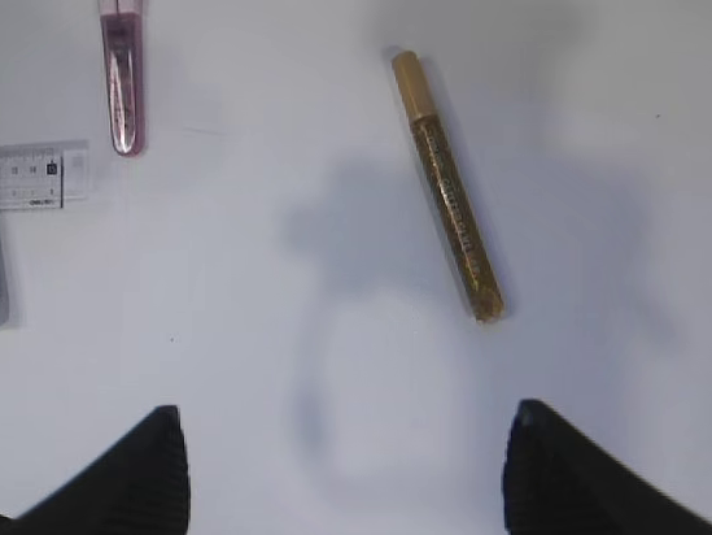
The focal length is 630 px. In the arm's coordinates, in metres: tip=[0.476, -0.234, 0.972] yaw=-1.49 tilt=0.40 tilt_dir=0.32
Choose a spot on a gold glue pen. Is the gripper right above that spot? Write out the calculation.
Gold glue pen: at (449, 186)
Spot straight below the gripper: (374, 327)
Offset right in the image ≈ 0.034 m
Offset up in the image ≈ 0.065 m
Image right, in the arm's axes = (cos(yaw), sin(yaw)) = (cos(-1.49), sin(-1.49)) = (0.081, -0.997)
Image up, in the arm's axes = (-sin(yaw), cos(yaw)) = (0.997, 0.081)
Move = offset right × image right + offset up × image up = 0.034 × (0.081, -0.997) + 0.065 × (0.997, 0.081) = (0.068, -0.029) m
Goal = tip + move = (0.476, -0.234) + (0.068, -0.029) = (0.544, -0.263) m
Length of the move = √(0.068² + (-0.029)²) = 0.074 m
Lined up (within 0.02 m)? 0.074 ≥ 0.02, so no
